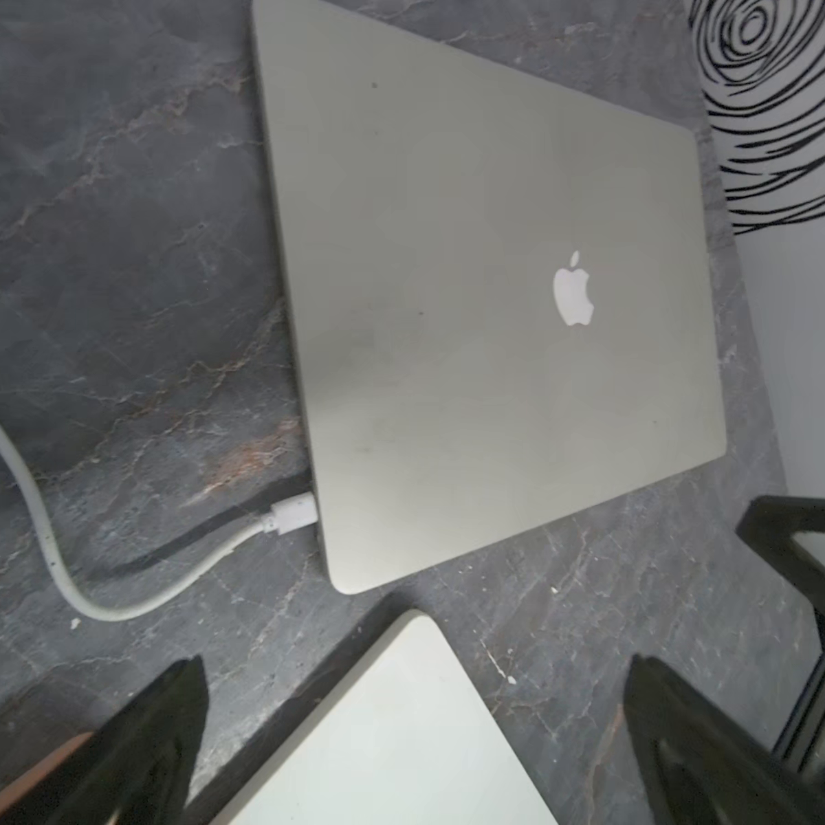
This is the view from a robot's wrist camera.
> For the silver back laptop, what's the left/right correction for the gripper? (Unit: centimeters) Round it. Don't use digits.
Three centimetres to the right.
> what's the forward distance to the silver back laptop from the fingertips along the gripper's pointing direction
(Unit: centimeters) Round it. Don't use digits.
Fifteen centimetres.
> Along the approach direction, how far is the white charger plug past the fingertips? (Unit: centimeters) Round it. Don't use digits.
Seven centimetres.
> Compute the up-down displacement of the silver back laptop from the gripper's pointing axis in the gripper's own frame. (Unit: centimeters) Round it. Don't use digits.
Four centimetres up.
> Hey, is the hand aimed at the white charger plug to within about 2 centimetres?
No.
